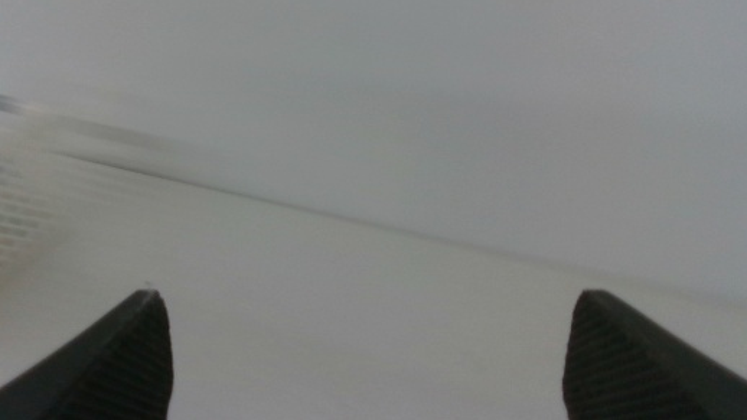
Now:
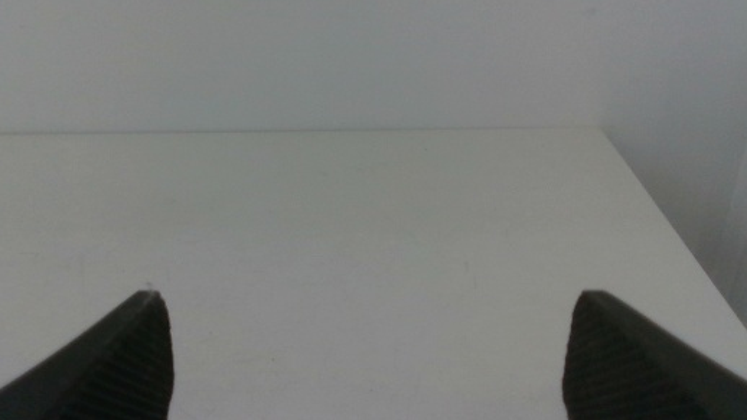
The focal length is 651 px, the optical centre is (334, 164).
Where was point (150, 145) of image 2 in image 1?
[447, 277]
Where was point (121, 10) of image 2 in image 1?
[442, 149]
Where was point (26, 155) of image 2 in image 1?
[332, 266]
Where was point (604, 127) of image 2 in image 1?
out of view
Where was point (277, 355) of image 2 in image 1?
out of view
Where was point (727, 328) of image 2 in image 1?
out of view
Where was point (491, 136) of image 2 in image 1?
out of view
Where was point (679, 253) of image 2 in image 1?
out of view
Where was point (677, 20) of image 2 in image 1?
out of view
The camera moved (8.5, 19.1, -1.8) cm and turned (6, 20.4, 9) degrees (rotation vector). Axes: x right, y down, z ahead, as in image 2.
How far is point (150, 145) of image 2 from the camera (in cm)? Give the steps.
Same point in image 1: (447, 277)
Lens distortion: small
Without the rotation = (447, 277) rotated by (-6, -20.4, -9) degrees = (236, 348)
Shift in y = 348 − 145 = 203 px
Pixels from centre = 348 − 164 = 184 px
Depth = (focal length × move down − pixels from centre × move ahead) ÷ shift = (651 × 19.1 − 184 × (-1.8)) ÷ 203 = (12434.1 − (-331.2)) ÷ 203 = 12765.3 ÷ 203 = 62.9 cm
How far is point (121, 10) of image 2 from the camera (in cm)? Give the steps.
Same point in image 1: (442, 149)
Lens distortion: small
Without the rotation = (442, 149) rotated by (-6, -20.4, -9) degrees = (210, 219)
Shift in y = 219 − 10 = 209 px
Pixels from centre = 219 − 164 = 55 px
Depth = (focal length × move down − pixels from centre × move ahead) ÷ shift = (651 × 19.1 − 55 × (-1.8)) ÷ 209 = (12434.1 − (-99)) ÷ 209 = 12533.1 ÷ 209 = 60.0 cm
